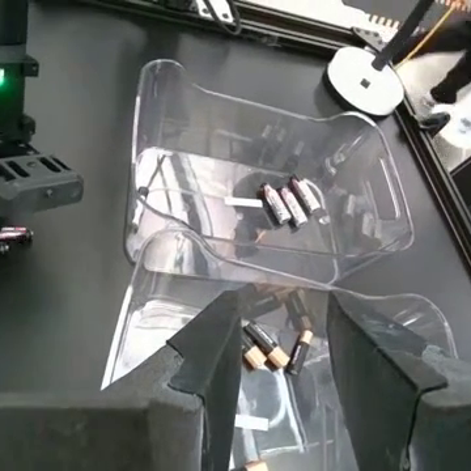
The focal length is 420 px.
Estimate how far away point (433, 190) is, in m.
0.609
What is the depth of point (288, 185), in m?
0.497
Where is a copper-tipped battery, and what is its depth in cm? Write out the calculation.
Location: (278, 357)
Endpoints: (248, 325), (285, 365)
Apparent span = √((285 - 248)² + (365 - 325)²) = 54 px
Physical span ≈ 4.7 cm
Distance from the camera = focal length × physical span / apparent span = 420 × 4.7 / 54 = 36.6 cm
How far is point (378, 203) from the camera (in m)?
0.435
